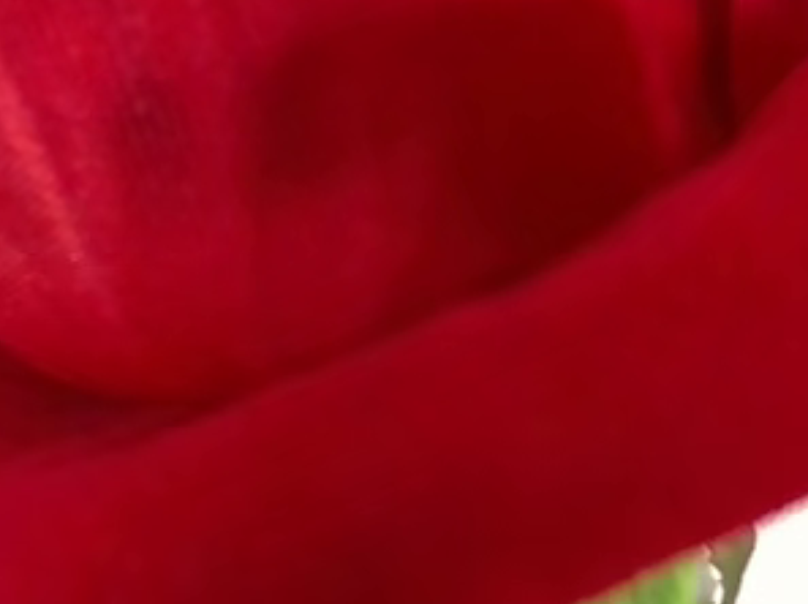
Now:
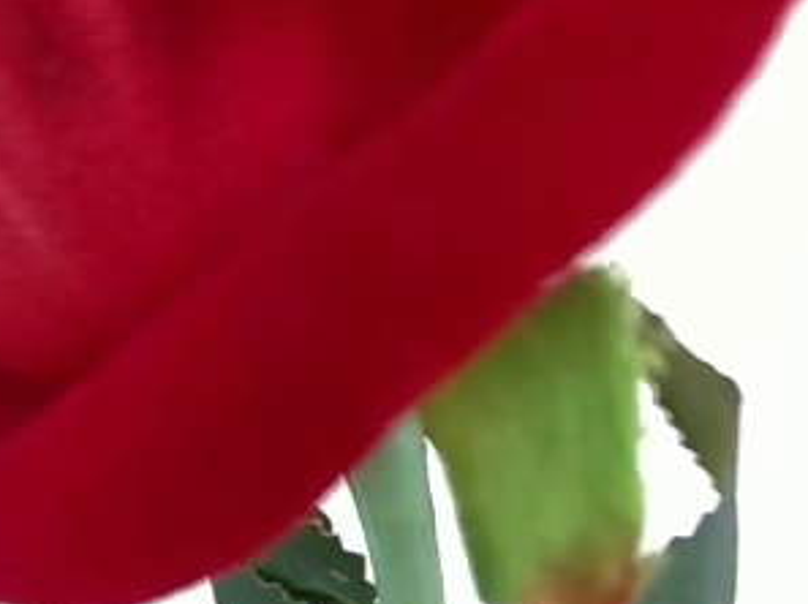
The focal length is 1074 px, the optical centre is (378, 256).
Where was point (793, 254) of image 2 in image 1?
out of view
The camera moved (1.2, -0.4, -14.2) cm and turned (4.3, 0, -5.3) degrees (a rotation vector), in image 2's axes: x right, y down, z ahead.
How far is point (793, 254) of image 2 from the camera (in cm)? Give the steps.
In image 1: out of view, so can't triangulate
Depth by eye ≈ 24.9 cm
